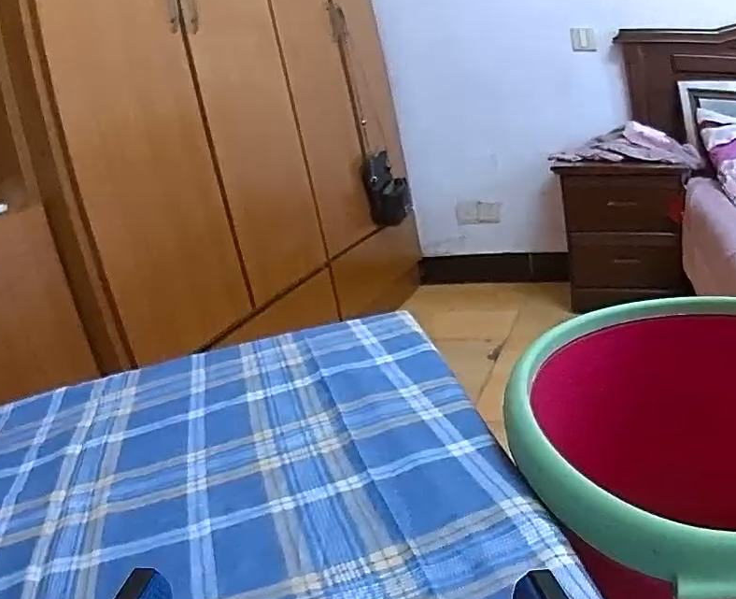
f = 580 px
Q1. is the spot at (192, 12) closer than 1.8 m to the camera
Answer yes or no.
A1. yes

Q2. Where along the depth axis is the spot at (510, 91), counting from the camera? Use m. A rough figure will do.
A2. Looks like 2.08 m.

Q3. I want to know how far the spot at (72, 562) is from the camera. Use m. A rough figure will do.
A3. Depth: 0.27 m.

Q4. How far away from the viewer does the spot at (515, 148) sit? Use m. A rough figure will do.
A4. 2.15 m.

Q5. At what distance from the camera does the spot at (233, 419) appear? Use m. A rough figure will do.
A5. It's roughly 0.40 m from the lens.

